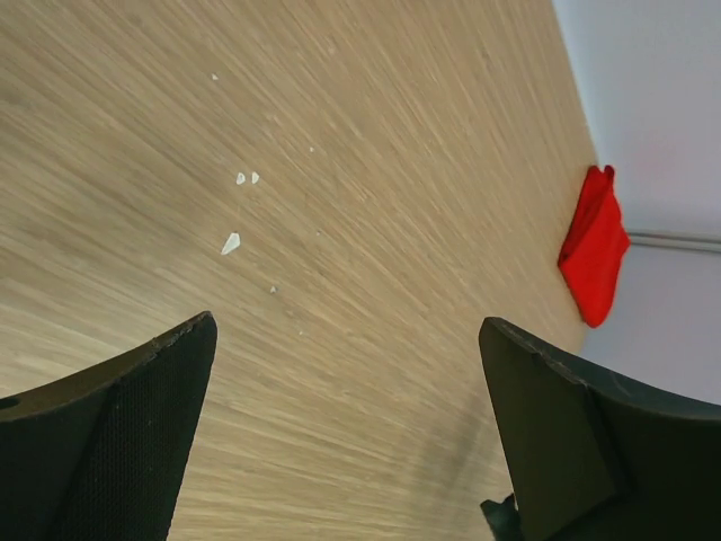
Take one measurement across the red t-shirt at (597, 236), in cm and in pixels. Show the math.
Real size ~ 23.6 cm
Edge pixels: (578, 308), (615, 173)
Size in pixels = sqrt((615 - 578)**2 + (308 - 173)**2) = 140 px
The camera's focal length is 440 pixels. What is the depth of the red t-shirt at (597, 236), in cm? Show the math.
Distance from the camera = focal length * real size / size in pixels = 440 * 23.6 / 140 = 74.2 cm
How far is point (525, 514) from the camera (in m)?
0.116
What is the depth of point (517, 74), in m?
0.509
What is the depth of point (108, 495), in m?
0.085
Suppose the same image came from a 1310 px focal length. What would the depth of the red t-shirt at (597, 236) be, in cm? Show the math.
Distance from the camera = focal length * real size / size in pixels = 1310 * 23.6 / 140 = 220.8 cm
